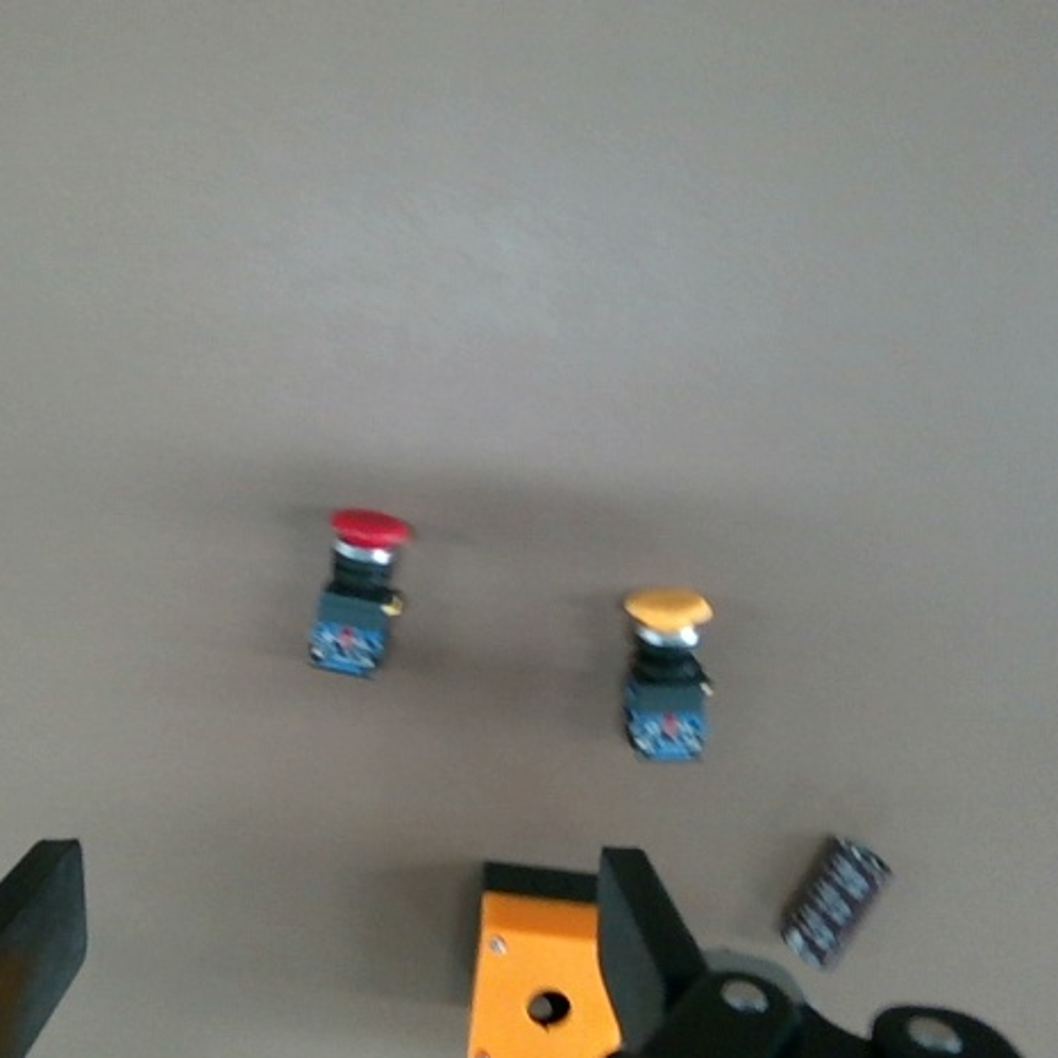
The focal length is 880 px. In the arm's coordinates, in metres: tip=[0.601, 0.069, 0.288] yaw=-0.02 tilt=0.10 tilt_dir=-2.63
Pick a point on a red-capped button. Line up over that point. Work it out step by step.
Red-capped button: at (359, 527)
Spot straight below the gripper: (427, 571)
Offset right in the image ~ -0.031 m
Offset up in the image ~ 0.026 m
Image right, in the arm's axes = (cos(yaw), sin(yaw)) = (cos(-0.02), sin(-0.02)) = (1.000, -0.020)
Image up, in the arm's axes = (-sin(yaw), cos(yaw)) = (0.020, 1.000)
Move = offset right * image right + offset up * image up = -0.031 * (1.000, -0.020) + 0.026 * (0.020, 1.000) = (-0.030, 0.027) m
Goal = tip + move = (0.601, 0.069) + (-0.030, 0.027) = (0.571, 0.096) m
Length of the move = sqrt((-0.030)**2 + 0.027**2) = 0.040 m
Lined up already (within 0.02 m)? 0.040 >= 0.02, so no
